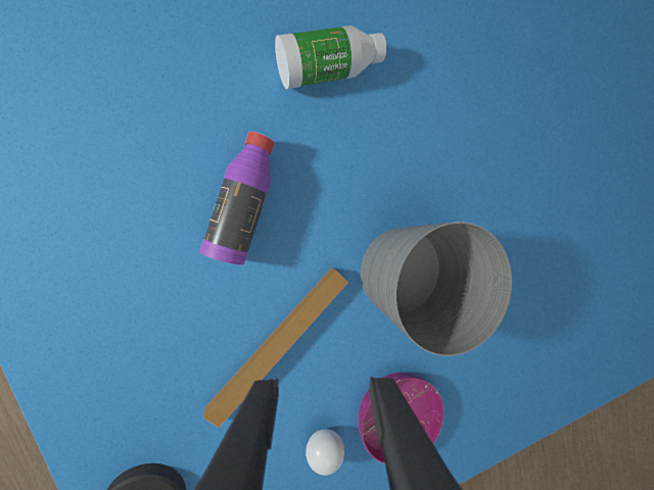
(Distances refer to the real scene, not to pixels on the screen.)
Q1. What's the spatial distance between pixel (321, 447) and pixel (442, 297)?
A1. about 24.7 cm

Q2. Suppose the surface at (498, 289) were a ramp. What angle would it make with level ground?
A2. about 86 degrees

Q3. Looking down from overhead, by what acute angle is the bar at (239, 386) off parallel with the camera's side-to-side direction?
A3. about 46 degrees

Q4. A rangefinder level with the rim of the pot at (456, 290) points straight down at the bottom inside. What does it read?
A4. about 11.4 cm

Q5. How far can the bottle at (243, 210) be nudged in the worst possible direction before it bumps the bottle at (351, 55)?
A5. about 6.4 cm

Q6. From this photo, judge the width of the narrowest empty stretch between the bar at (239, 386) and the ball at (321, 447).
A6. about 10.5 cm

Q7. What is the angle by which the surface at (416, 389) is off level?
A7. about 0 degrees

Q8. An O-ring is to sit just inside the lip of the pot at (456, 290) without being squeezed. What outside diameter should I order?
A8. about 13.8 cm

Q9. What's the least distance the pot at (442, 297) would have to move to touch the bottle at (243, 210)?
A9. about 14.4 cm

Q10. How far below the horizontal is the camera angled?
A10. about 74 degrees

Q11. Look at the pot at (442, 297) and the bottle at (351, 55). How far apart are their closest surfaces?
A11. about 19.1 cm

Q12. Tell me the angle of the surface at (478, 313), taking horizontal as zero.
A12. about 85 degrees

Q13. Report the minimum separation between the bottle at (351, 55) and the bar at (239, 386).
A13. about 21.9 cm

